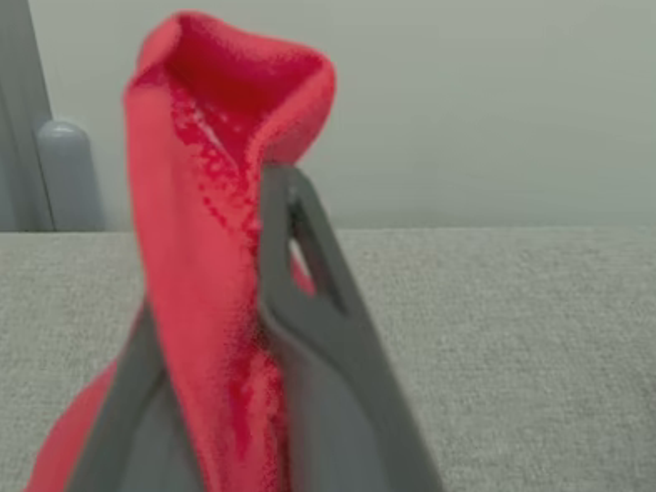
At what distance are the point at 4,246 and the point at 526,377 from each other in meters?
0.212

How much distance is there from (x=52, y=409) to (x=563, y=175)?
0.491 metres

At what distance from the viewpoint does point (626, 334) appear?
316mm

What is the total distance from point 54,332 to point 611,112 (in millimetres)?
466

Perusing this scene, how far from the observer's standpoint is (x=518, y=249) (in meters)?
0.350

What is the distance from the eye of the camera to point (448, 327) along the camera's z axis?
1.031ft

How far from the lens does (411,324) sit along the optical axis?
1.034 ft

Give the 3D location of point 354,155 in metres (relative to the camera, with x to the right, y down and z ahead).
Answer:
(0.020, -0.070, 0.643)

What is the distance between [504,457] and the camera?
272 millimetres

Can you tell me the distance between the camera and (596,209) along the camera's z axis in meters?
0.692

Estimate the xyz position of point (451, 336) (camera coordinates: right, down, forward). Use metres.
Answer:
(0.043, 0.031, 0.312)

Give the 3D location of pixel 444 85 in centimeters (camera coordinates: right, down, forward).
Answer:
(8.4, -11.6, 60.1)

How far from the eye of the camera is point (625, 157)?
65.9 cm

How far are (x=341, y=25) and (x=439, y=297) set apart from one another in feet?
0.954

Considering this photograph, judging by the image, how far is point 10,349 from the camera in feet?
0.965

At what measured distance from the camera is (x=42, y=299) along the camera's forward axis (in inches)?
12.43

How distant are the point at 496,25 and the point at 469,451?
0.372 meters
